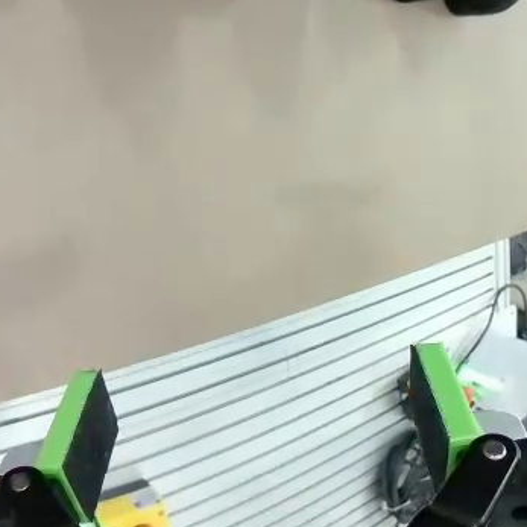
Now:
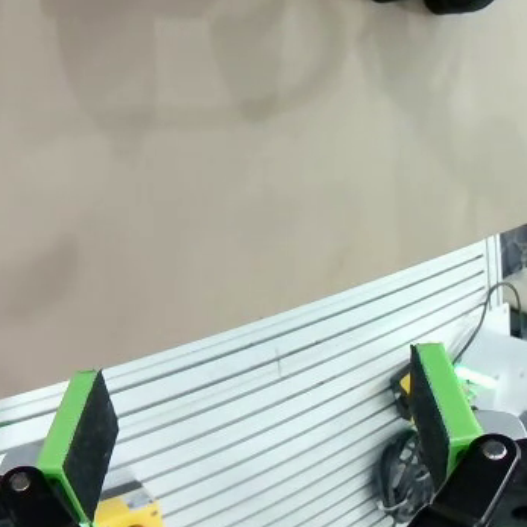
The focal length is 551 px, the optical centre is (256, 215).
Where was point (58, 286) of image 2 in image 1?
[74, 285]
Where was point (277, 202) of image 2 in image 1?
[295, 203]
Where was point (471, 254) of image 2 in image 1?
[481, 255]
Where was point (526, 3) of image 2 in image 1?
out of view
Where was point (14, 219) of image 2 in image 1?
[30, 217]
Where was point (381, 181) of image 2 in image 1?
[399, 183]
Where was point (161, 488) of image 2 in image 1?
[167, 487]
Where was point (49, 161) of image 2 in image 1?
[67, 158]
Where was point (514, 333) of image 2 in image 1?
[519, 335]
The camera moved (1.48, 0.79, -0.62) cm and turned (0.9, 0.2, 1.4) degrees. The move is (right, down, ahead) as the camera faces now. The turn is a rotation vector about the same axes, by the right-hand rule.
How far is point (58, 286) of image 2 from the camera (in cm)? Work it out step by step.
In image 1: (74, 285)
Lens distortion: too large to triangulate
Estimated depth: about 39.6 cm
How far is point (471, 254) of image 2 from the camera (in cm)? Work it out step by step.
In image 1: (481, 255)
Lens distortion: too large to triangulate
Estimated depth: about 92.0 cm
